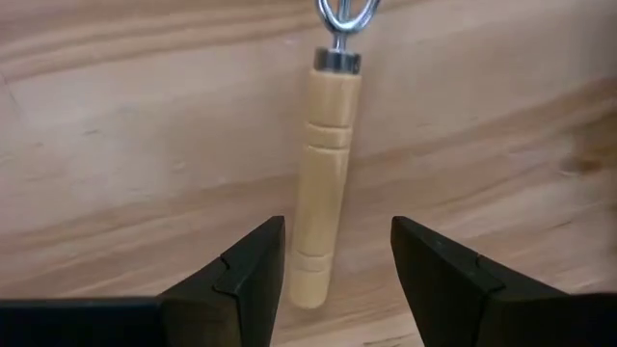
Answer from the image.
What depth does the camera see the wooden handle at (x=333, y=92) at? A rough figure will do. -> 10 centimeters, roughly.
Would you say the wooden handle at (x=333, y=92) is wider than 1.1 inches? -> No
